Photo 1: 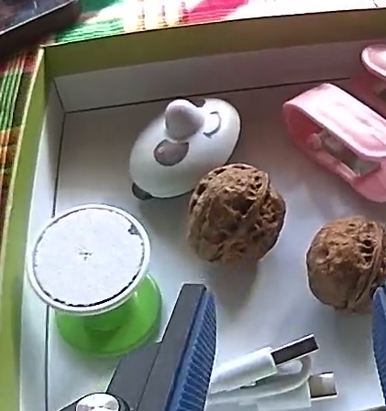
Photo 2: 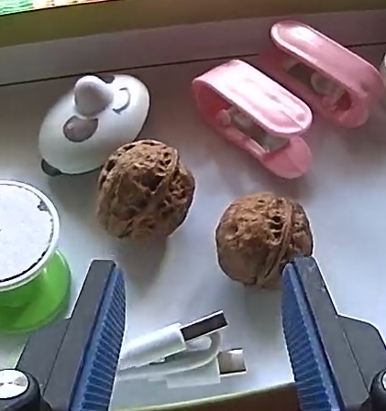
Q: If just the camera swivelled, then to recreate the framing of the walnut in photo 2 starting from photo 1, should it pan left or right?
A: Right.
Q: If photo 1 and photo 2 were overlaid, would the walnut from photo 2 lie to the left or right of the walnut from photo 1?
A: Left.
